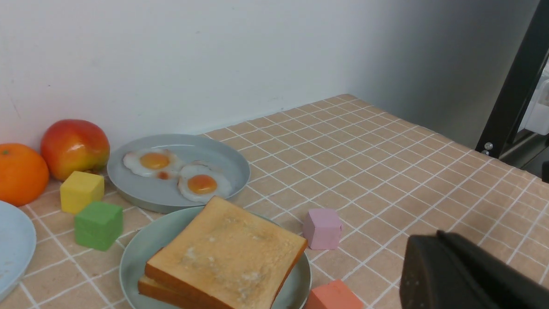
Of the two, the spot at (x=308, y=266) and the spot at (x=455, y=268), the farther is the spot at (x=308, y=266).
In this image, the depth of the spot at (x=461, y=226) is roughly 57.9 centimetres.
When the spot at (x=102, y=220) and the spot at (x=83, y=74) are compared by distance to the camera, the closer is the spot at (x=102, y=220).
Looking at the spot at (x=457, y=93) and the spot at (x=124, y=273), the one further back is the spot at (x=457, y=93).
